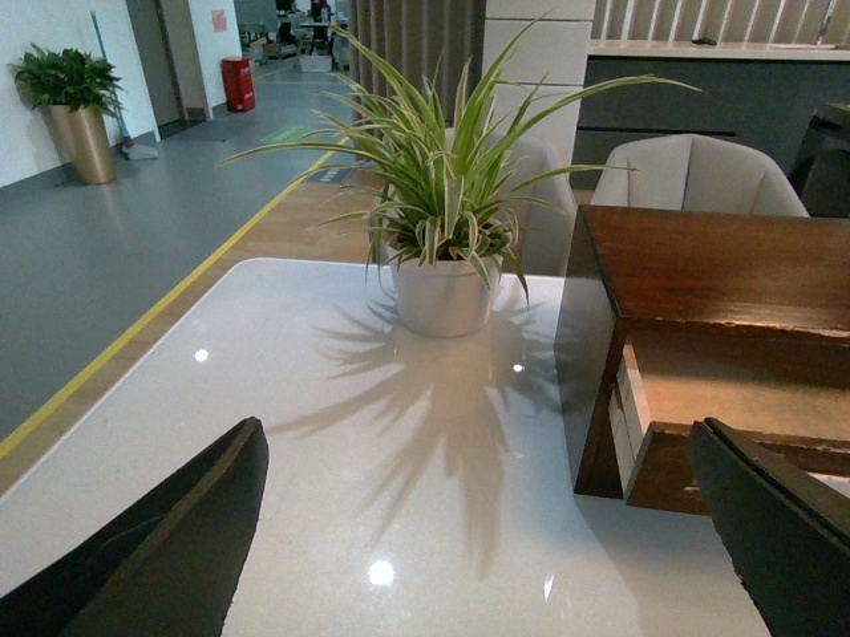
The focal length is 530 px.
**does the green-and-white striped leafy plant at pixel (449,199) fall within 500 millimeters of gripper tips
Return a boolean.**
True

